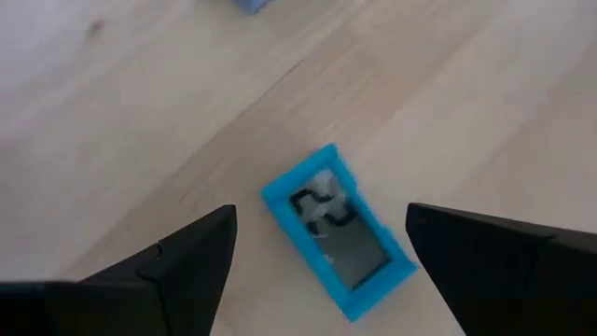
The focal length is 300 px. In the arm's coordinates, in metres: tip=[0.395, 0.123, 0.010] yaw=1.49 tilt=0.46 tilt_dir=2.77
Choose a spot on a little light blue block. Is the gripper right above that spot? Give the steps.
Little light blue block: pixel (357, 297)
Going straight down, the gripper lands at: (320, 216)
Gap right in the picture ≈ 0.015 m
Gap up in the picture ≈ -0.032 m
Picture right, in the arm's axes = (cos(yaw), sin(yaw)) = (cos(1.49), sin(1.49)) = (0.081, 0.997)
Picture up, in the arm's axes = (-sin(yaw), cos(yaw)) = (-0.997, 0.081)
Move = gap right × picture right + gap up × picture up = 0.015 × (0.081, 0.997) + (-0.032) × (-0.997, 0.081) = (0.033, 0.012) m
New position = tip + move = (0.395, 0.123) + (0.033, 0.012) = (0.428, 0.135) m
Length of the move = √(0.033² + 0.012²) = 0.035 m
Lined up (within 0.02 m)? 0.035 ≥ 0.02, so no
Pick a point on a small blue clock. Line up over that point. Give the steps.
Small blue clock: pixel (355, 257)
Going straight down, the gripper lands at: (320, 216)
Gap right in the picture ≈ 0.014 m
Gap up in the picture ≈ -0.017 m
Picture right, in the arm's axes = (cos(yaw), sin(yaw)) = (cos(1.49), sin(1.49)) = (0.081, 0.997)
Picture up, in the arm's axes = (-sin(yaw), cos(yaw)) = (-0.997, 0.081)
Move = gap right × picture right + gap up × picture up = 0.014 × (0.081, 0.997) + (-0.017) × (-0.997, 0.081) = (0.018, 0.013) m
New position = tip + move = (0.395, 0.123) + (0.018, 0.013) = (0.413, 0.136) m
Length of the move = √(0.018² + 0.013²) = 0.022 m
Lined up before the move (within 0.02 m)? 0.022 ≥ 0.02, so no
